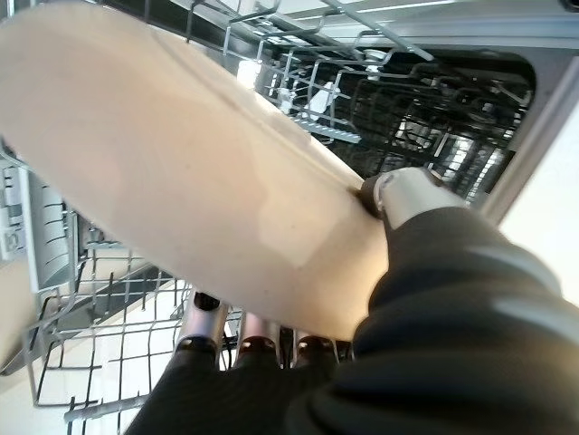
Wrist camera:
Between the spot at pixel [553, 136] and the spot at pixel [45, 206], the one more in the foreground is the spot at pixel [553, 136].
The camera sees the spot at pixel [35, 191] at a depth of 248 millimeters.
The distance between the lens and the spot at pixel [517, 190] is 173 millimeters.
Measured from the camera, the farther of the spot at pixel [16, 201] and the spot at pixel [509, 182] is the spot at pixel [16, 201].
